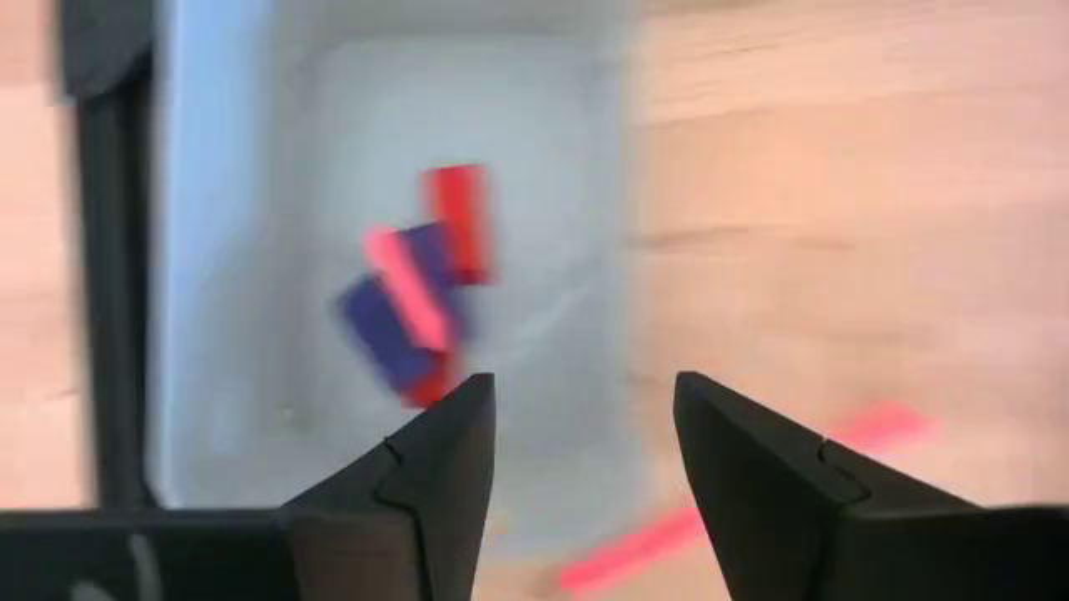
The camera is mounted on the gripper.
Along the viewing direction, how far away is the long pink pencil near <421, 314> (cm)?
20.9
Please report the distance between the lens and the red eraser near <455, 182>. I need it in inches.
8.8
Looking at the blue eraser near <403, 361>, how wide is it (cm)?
1.8
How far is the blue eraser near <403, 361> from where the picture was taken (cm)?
21.5
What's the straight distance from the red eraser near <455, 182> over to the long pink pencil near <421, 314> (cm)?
5.7
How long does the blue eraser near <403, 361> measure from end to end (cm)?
4.8
